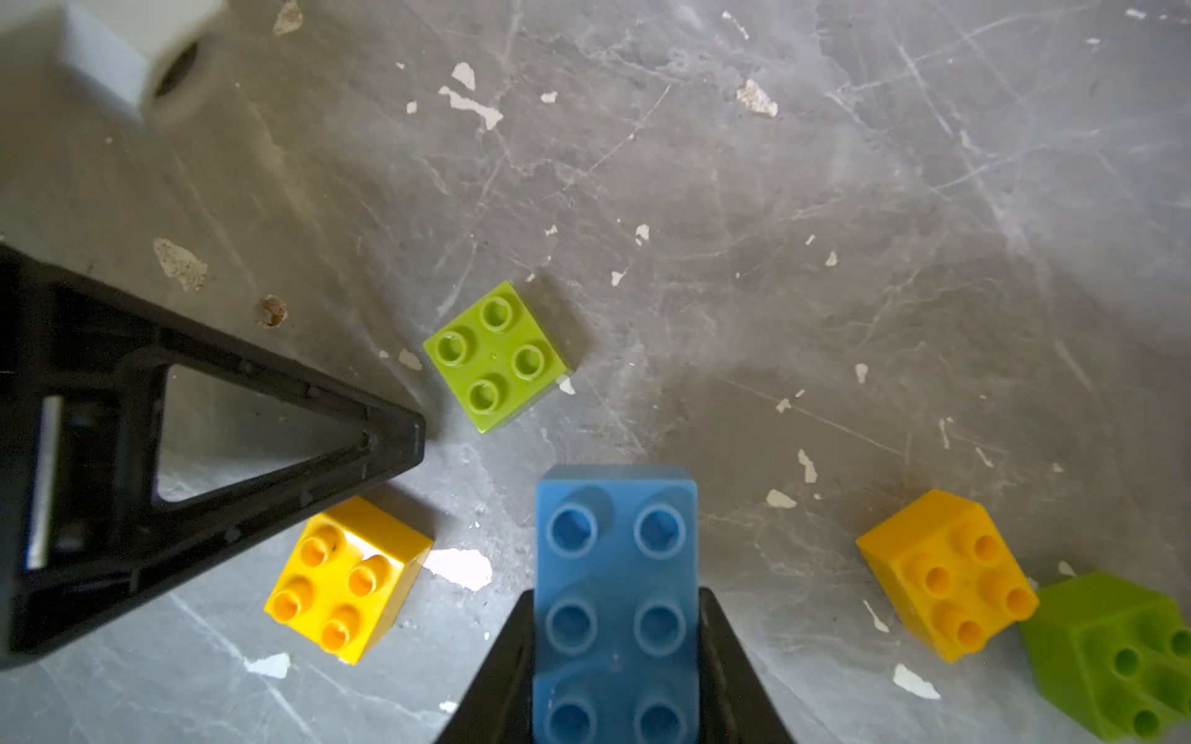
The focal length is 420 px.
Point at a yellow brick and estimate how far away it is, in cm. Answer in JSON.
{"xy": [936, 551], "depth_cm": 12.2}
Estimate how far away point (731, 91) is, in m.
0.15
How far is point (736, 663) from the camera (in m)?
0.07
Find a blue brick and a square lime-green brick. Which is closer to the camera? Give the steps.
Blue brick: pixel (618, 515), depth ≈ 7.8 cm
Square lime-green brick: pixel (494, 354), depth ≈ 12.3 cm
Depths: 7.8 < 12.3
Closer: blue brick
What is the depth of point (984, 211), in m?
0.15
